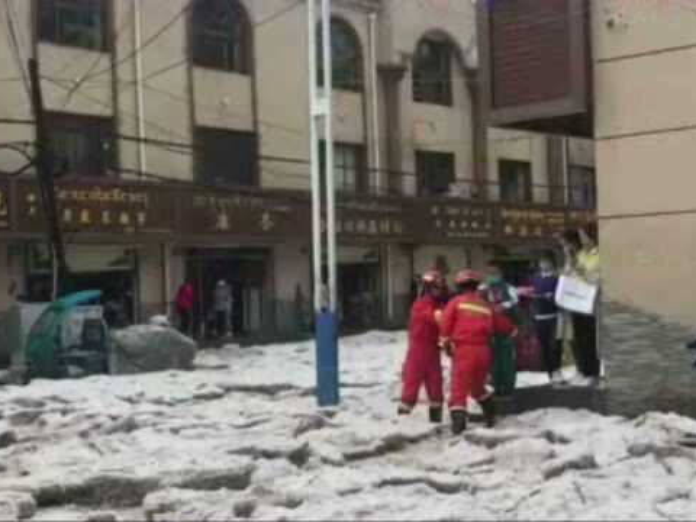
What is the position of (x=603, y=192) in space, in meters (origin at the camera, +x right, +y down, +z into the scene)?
(2.22, -0.60, 12.28)

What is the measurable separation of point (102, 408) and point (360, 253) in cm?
2264

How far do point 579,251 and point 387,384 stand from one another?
4.78 meters

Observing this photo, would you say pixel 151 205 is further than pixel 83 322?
Yes

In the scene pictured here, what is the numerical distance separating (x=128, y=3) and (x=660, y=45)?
20979 mm

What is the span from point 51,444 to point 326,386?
3.45 metres

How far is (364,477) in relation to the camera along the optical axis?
994 centimetres

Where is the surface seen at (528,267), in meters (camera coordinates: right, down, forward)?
(5.46, 0.20, 42.80)

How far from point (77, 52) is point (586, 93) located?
19.5 meters

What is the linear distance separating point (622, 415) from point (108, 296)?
64.0 ft

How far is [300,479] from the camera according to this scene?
32.7ft

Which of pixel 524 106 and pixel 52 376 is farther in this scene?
pixel 52 376

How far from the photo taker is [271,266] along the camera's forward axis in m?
34.5

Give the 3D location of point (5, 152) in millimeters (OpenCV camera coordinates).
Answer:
(-6719, -2117, 27932)

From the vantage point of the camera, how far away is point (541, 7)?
42.0 feet

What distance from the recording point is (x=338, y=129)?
37170 mm

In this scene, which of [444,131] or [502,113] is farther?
[444,131]

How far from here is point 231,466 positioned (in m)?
10.4

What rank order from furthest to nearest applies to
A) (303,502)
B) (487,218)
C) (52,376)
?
(487,218), (52,376), (303,502)

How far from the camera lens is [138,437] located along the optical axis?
12237 mm

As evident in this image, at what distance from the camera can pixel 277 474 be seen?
10.3 metres

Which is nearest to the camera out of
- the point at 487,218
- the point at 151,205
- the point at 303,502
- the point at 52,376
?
the point at 303,502

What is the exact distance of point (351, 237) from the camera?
115ft
